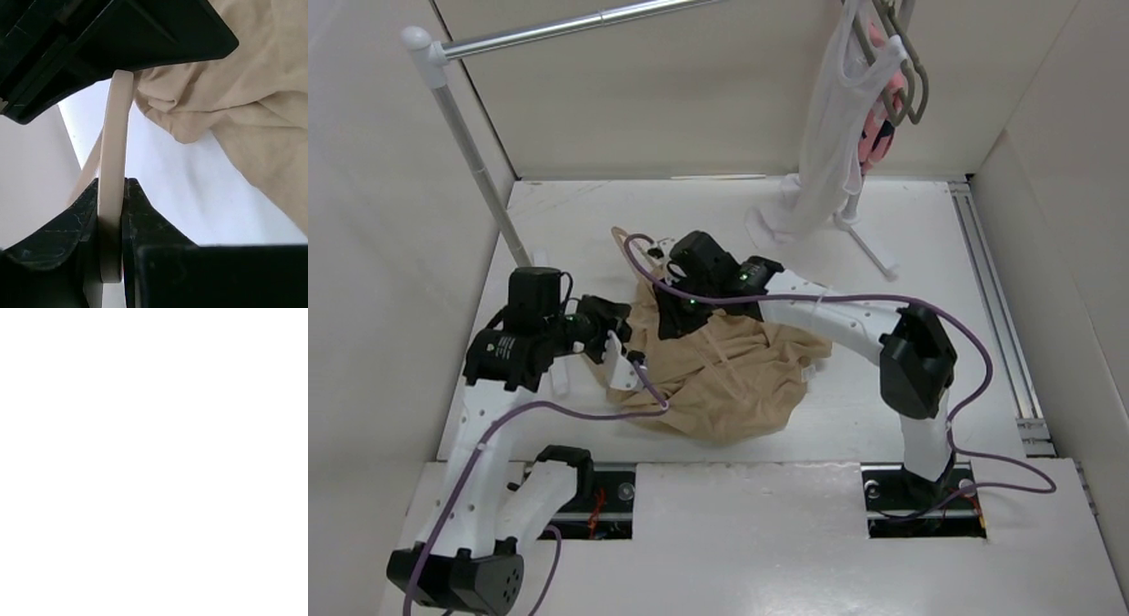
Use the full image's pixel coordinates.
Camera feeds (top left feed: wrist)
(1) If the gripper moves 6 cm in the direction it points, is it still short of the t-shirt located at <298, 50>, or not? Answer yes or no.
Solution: yes
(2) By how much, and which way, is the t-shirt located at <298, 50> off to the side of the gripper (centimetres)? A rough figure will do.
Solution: right by 13 cm
